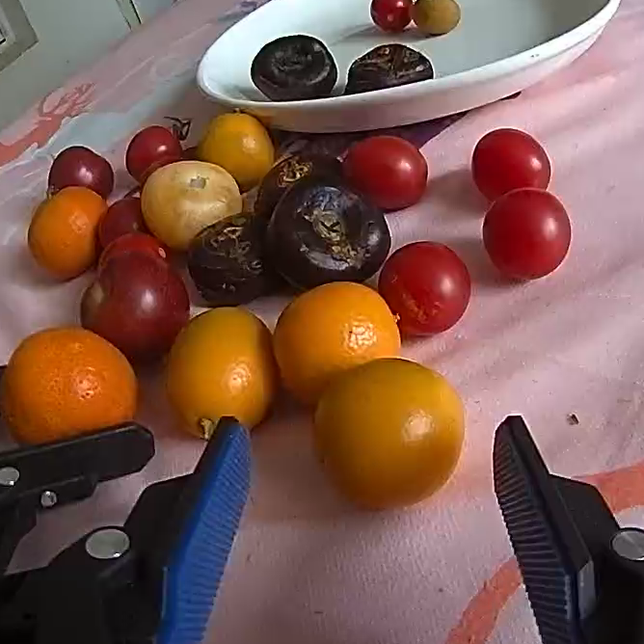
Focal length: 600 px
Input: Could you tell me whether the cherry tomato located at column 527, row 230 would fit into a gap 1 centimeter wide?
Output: No.
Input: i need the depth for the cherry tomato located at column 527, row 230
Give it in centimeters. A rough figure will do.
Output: 18 centimeters.
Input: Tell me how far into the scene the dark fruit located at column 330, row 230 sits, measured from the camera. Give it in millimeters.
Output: 204 millimeters.
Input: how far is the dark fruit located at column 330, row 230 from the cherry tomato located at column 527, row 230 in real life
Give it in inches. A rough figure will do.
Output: 3 inches.
